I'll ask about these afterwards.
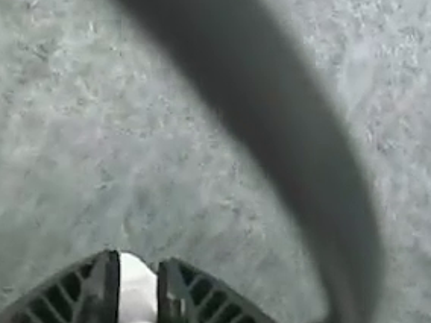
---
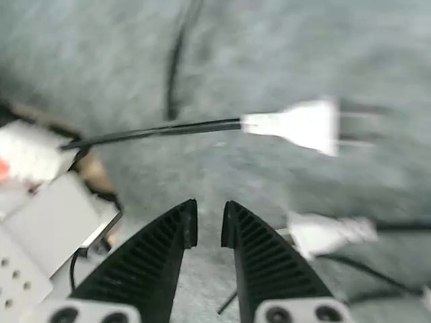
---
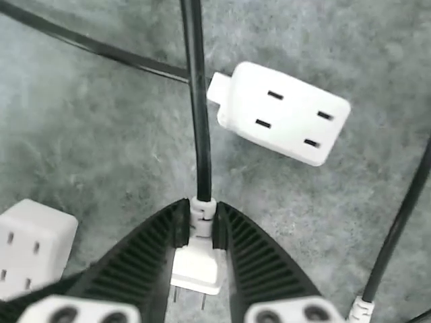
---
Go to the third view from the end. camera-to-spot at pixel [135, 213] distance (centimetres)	19.4
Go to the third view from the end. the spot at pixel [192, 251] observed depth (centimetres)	19.5
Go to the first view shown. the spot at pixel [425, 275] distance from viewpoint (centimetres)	20.3
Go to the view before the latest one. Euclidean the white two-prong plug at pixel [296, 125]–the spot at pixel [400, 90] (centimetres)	4.3
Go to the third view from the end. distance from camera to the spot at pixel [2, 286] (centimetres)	18.6
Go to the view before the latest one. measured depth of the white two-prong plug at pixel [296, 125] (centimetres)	14.3
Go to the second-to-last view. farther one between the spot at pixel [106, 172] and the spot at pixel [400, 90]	spot at pixel [106, 172]
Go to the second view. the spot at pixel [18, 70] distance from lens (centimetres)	18.6
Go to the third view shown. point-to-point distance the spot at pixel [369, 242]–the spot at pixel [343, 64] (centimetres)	9.5
